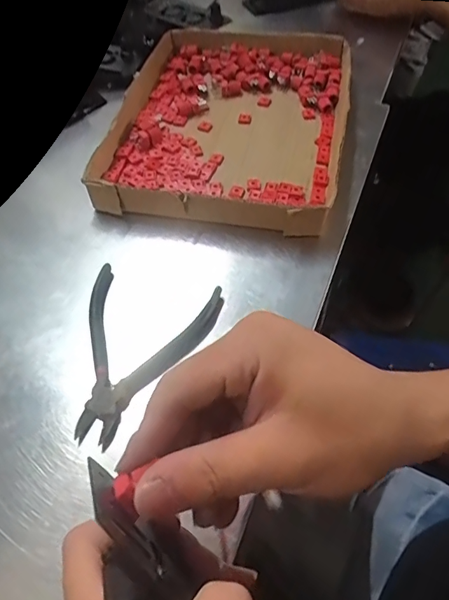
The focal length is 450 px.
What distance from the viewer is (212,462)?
17.4 centimetres

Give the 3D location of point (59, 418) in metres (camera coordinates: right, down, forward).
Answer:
(-0.115, 0.082, 0.314)

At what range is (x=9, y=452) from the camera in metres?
0.306

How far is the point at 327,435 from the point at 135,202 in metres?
0.305

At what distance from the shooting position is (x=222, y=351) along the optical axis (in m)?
0.190

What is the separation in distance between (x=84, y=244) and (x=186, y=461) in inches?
11.26

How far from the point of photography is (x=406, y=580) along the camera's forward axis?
1.374ft

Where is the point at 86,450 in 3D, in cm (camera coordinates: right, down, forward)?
(-9.2, 10.0, 30.1)

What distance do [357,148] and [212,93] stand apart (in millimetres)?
189

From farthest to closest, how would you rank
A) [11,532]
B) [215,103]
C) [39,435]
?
[215,103] > [39,435] > [11,532]

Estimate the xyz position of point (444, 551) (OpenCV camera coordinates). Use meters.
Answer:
(0.199, 0.227, 0.407)

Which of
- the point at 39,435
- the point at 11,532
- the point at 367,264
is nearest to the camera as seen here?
the point at 11,532

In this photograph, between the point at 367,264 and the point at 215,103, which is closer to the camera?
the point at 215,103

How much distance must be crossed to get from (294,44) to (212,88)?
138 mm

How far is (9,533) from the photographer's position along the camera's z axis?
27.7 centimetres

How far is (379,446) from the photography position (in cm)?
18.4

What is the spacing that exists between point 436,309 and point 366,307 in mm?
247

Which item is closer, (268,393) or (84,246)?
(268,393)

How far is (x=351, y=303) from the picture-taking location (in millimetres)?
1289

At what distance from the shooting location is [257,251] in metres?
0.398

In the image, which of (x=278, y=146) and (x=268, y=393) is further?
(x=278, y=146)

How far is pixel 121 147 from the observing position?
0.472 metres

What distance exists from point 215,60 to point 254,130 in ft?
0.444
